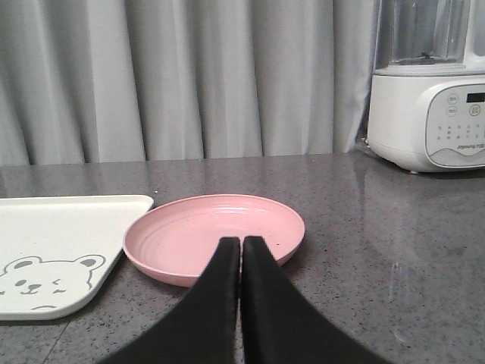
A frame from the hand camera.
Find the left/right offset of the pink plate near (170, 243) relative to the tips of the gripper. Answer in cm. Reply in plain English.
=> The left-right offset of the pink plate near (170, 243) with respect to the end effector is 7.8 cm left.
How far does the arm still need to advance before the fingertips are even with the pink plate near (170, 243) in cm? Reply in plain English.
=> The approach-axis offset between the TCP and the pink plate near (170, 243) is 27.4 cm.
